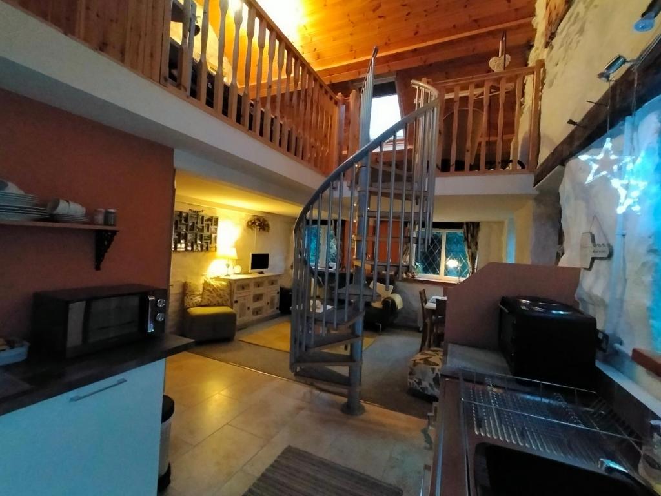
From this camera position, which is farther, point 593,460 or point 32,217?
point 32,217

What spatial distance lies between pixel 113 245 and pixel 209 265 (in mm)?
3057

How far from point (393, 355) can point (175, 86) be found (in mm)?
3910

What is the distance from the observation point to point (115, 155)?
1.70 m

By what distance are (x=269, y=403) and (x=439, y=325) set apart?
7.56 ft

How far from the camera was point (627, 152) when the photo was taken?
3.71 feet

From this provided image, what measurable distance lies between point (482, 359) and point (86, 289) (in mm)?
2228

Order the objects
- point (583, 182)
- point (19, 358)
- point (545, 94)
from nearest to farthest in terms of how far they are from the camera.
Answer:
point (19, 358), point (583, 182), point (545, 94)

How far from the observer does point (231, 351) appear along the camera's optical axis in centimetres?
382

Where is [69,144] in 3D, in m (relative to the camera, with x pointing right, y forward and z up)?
(-1.41, 1.51, 0.55)

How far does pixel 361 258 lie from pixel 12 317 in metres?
2.02

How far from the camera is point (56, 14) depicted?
4.13ft

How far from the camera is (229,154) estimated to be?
2.06 meters

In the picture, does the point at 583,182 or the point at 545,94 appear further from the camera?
the point at 545,94

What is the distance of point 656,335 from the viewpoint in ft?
3.15

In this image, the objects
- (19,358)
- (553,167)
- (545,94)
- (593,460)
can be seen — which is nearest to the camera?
(593,460)

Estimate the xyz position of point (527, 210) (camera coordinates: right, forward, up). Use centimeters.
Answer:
(212, 301, 40)

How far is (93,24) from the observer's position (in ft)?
4.33

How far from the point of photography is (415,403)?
274 cm

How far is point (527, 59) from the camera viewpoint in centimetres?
414

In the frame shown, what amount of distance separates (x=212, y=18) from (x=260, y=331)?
4.81 m

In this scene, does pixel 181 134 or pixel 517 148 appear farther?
pixel 517 148

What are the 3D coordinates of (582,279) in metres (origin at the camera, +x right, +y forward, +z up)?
(1.33, 1.49, -0.17)
